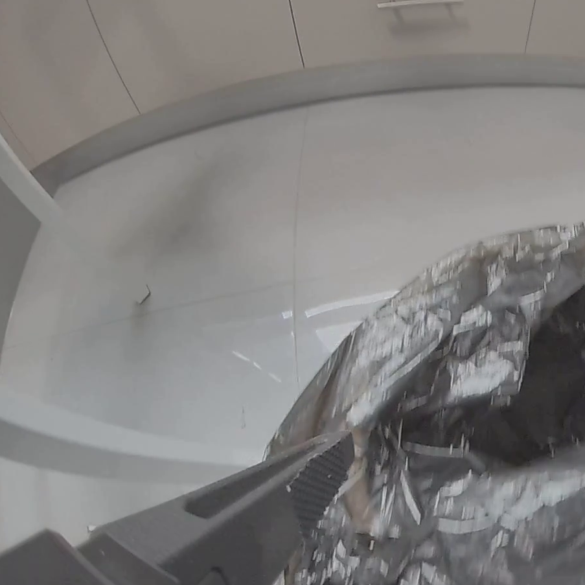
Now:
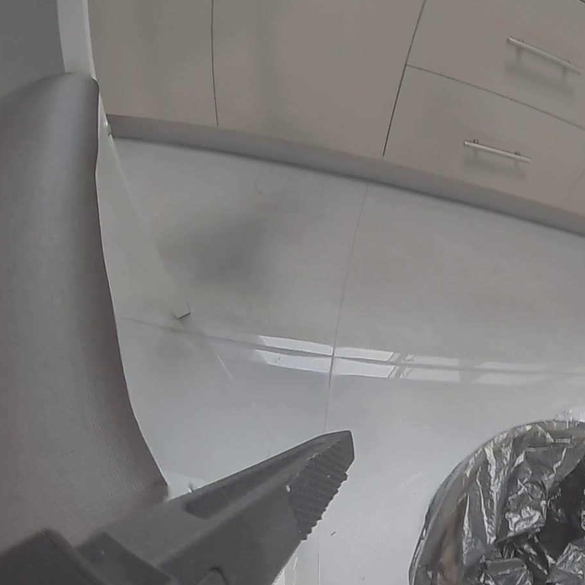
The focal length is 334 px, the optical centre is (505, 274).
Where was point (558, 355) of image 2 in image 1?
[572, 210]
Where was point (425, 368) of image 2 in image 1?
[405, 264]
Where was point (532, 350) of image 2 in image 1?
[537, 212]
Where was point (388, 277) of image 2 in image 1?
[344, 183]
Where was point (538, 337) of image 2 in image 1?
[541, 197]
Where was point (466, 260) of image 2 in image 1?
[433, 140]
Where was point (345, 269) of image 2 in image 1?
[296, 191]
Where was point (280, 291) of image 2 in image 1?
[233, 237]
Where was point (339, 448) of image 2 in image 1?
on the gripper
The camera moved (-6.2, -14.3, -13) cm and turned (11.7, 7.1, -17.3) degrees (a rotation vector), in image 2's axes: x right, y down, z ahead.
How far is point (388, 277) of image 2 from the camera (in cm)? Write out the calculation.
In image 1: (344, 183)
Lens distortion: too large to triangulate
Depth ~ 66.0 cm
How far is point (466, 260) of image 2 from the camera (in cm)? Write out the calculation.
In image 1: (433, 140)
Lens distortion: too large to triangulate
Depth ~ 77.5 cm
